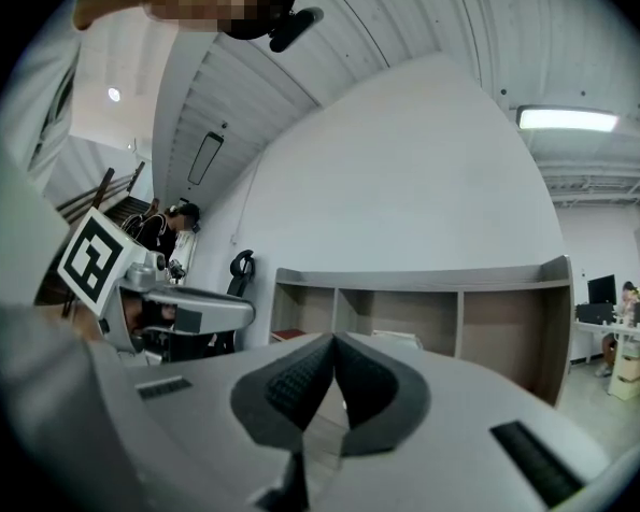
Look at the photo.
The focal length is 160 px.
Q: how far away is the surface at (411, 147) from the camera in this shot
Give it in m. No need to be exact. Just the number.
A: 0.5
Q: Which of these is closer to the viewer: the surface at (214, 321) or the surface at (224, 231)?
A: surface at (214, 321)
Q: distance from the surface at (211, 231) to the surface at (324, 213)? Give it in m. No need to be exact. Just the number.
A: 2.5
Q: Is the surface at (324, 213) less than 1m away from where the picture was taken? Yes or no?
A: Yes.
